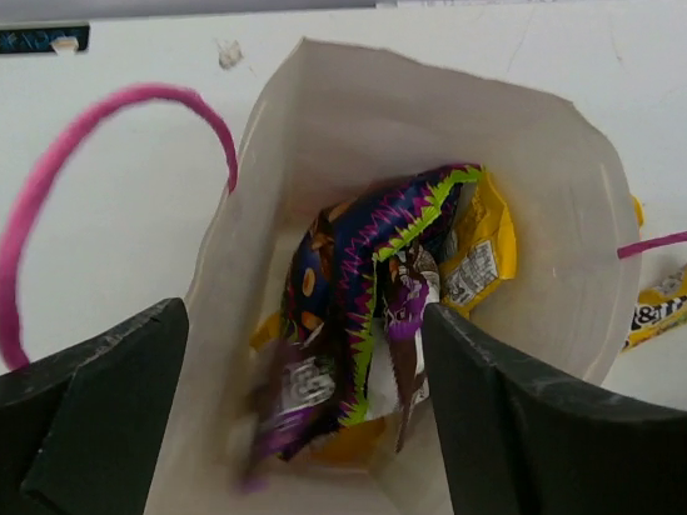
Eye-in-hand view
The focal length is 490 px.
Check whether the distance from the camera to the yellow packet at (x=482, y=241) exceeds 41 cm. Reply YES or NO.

NO.

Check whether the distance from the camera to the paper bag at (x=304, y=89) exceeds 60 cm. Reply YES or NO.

NO.

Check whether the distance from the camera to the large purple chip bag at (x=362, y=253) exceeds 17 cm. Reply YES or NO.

YES.

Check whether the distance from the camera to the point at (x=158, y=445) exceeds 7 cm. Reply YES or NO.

YES.

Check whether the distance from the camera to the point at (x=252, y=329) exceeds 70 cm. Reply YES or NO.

NO.

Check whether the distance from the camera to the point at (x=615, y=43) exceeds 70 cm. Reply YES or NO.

NO.

